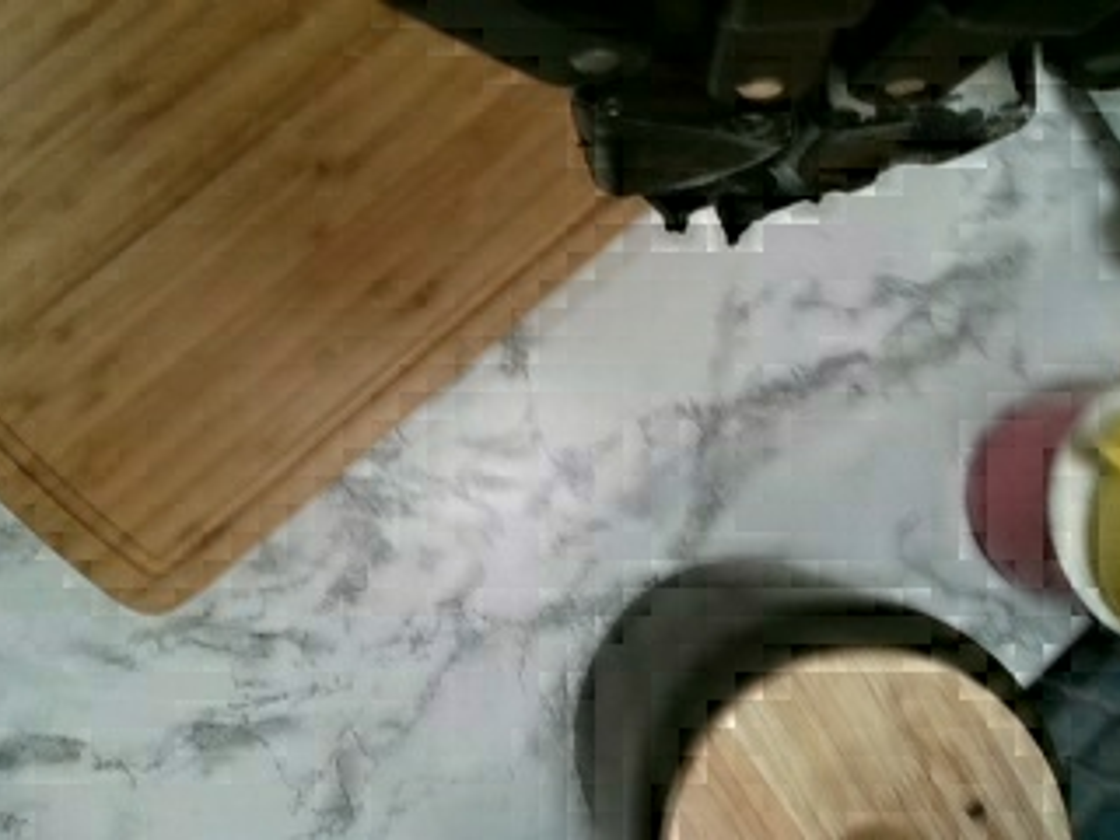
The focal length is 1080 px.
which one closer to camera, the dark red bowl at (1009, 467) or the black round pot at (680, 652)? The black round pot, it seems.
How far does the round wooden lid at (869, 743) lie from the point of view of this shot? 36.2 cm from the camera.
